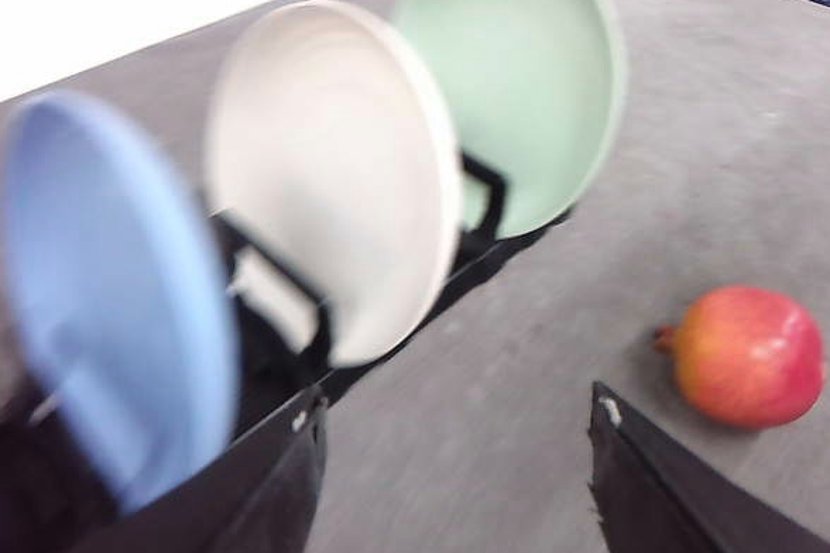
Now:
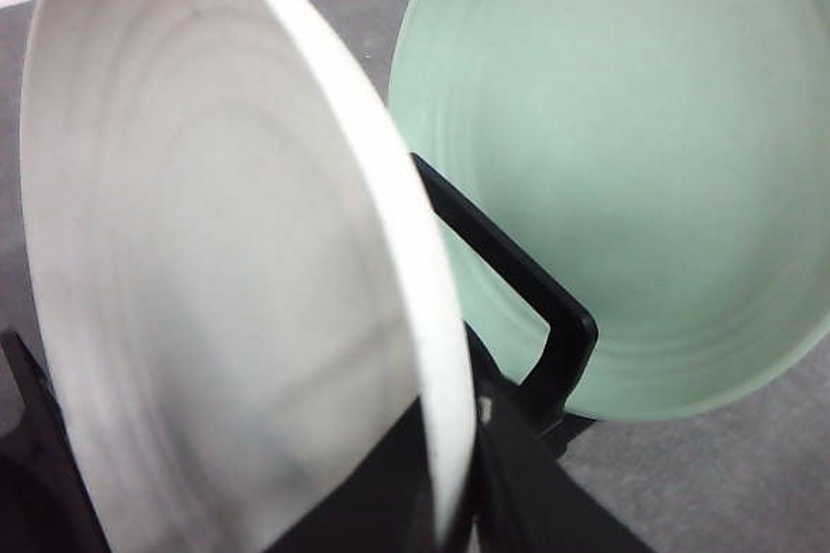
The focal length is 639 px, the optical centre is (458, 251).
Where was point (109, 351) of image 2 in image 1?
[259, 231]
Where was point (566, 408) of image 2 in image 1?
[500, 236]
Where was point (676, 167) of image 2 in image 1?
[536, 102]
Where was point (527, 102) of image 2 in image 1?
[456, 83]
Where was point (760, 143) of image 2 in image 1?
[569, 82]
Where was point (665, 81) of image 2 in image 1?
[523, 60]
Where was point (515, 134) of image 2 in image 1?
[452, 102]
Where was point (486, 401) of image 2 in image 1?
on the gripper
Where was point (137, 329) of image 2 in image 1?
[275, 215]
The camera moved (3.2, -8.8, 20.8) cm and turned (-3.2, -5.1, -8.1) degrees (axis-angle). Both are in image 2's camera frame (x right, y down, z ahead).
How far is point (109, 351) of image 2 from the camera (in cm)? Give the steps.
Match in image 1: (259, 231)
Lens distortion: small
Corrected for the turn = (259, 231) rotated by (3.2, 5.1, 8.1) degrees = (326, 173)
Parallax in x = 326 − 109 = 217 px
Pixels from centre = 326 − 458 = -132 px
Depth = (focal length × move right − pixels from centre × move ahead) / parallax = (639 × 3.2 − (-132) × 20.8) / 217 = (2044.8 − (-2745.6)) / 217 = 4790.4 / 217 = 22.1 cm
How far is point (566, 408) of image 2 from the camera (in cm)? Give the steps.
Match in image 1: (500, 236)
Lens distortion: small
Corrected for the turn = (500, 236) rotated by (3.2, 5.1, 8.1) degrees = (562, 210)
Parallax in y = 210 − 408 = -198 px
Pixels from centre = 210 − 251 = -41 px
Depth = (focal length × move down − pixels from centre × move ahead) / parallax = (639 × (-8.8) − (-41) × 20.8) / (-198) = (-5623.2 − (-852.8)) / (-198) = -4770.4 / (-198) = 24.1 cm
